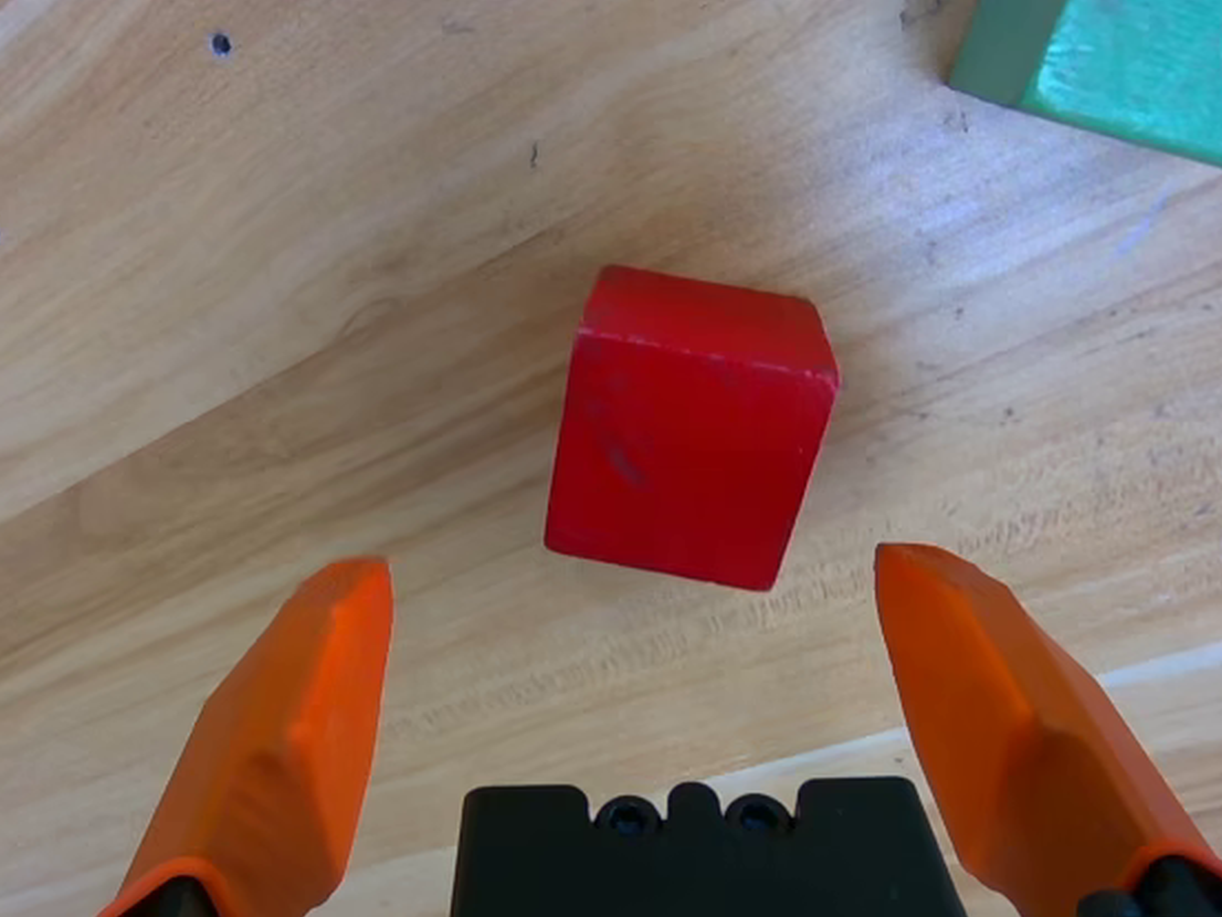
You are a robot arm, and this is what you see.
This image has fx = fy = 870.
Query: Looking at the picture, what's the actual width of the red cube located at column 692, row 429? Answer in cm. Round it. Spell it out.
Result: four centimetres
